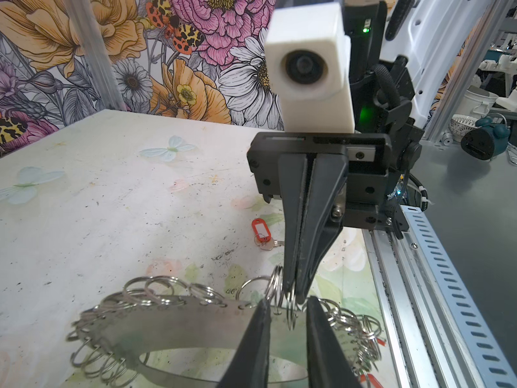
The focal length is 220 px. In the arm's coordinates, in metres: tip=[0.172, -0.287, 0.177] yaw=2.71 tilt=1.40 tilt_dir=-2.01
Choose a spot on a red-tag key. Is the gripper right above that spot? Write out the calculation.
Red-tag key: pixel (262, 231)
Going straight down, the gripper lands: below the image
Error right in the image ≈ -0.029 m
Error up in the image ≈ 0.195 m
Image right, in the arm's axes = (cos(yaw), sin(yaw)) = (cos(2.71), sin(2.71)) = (-0.908, 0.418)
Image up, in the arm's axes = (-sin(yaw), cos(yaw)) = (-0.418, -0.908)
Move = error right × image right + error up × image up = -0.029 × (-0.908, 0.418) + 0.195 × (-0.418, -0.908) = (-0.055, -0.189) m
Goal = tip + move = (0.172, -0.287) + (-0.055, -0.189) = (0.117, -0.476) m
Length of the move = √((-0.055)² + (-0.189)²) = 0.197 m
Lined up (within 0.02 m)? 0.197 ≥ 0.02, so no
